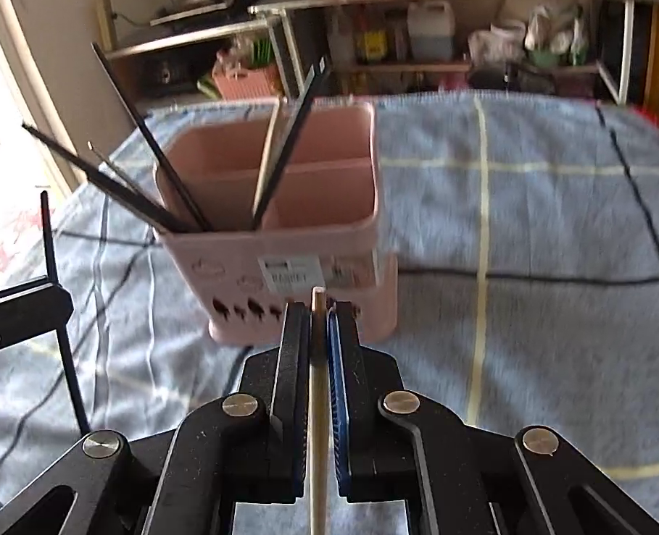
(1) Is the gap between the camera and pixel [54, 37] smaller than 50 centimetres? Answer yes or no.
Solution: no
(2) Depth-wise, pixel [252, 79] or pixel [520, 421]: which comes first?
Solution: pixel [520, 421]
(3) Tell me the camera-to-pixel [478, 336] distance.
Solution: 30.1 centimetres
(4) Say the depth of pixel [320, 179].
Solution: 27.9 centimetres
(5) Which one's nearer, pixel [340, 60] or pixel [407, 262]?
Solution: pixel [407, 262]
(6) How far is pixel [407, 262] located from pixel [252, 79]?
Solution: 114.8 centimetres
